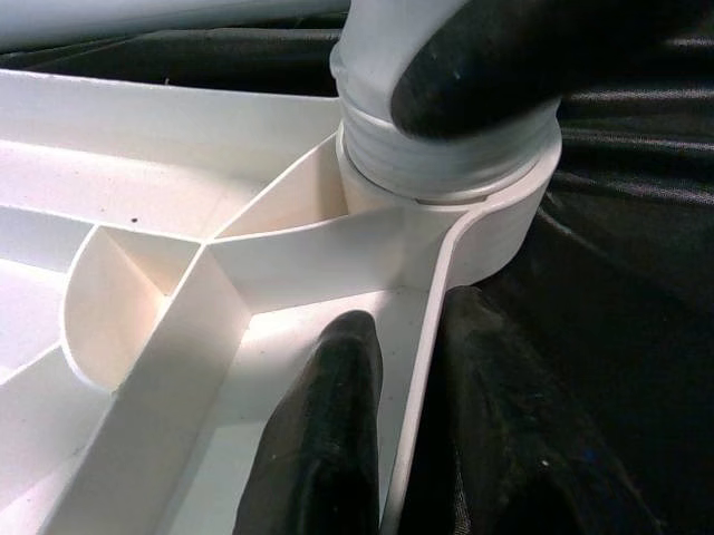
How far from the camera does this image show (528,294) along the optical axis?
132 millimetres

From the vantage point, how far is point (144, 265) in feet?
0.439

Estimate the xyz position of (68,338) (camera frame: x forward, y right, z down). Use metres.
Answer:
(0.109, -0.070, 0.017)

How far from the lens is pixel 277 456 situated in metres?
0.060

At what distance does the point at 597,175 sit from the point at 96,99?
17.4cm

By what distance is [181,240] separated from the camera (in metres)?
0.120

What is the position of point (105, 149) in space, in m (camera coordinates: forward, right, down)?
(0.197, -0.110, -0.050)

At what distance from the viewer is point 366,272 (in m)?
0.129

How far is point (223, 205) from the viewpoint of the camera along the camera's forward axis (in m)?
0.177

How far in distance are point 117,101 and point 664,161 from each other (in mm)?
182

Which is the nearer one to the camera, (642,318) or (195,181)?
(642,318)

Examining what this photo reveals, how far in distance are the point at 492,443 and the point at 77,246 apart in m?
0.147

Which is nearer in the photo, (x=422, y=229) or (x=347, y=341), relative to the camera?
(x=347, y=341)

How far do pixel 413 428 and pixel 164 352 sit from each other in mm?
65

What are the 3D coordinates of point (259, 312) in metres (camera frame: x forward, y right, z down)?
(0.143, -0.031, 0.015)

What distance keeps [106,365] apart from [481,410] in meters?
0.094

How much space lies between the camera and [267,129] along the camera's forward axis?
0.495 feet

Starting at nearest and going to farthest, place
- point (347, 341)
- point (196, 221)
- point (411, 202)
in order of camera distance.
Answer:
point (347, 341)
point (411, 202)
point (196, 221)

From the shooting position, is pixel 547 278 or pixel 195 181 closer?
pixel 547 278

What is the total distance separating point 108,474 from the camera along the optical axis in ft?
0.307

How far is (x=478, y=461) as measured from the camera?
0.061 m

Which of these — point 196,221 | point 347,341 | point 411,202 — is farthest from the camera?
point 196,221

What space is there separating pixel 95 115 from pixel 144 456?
0.450ft
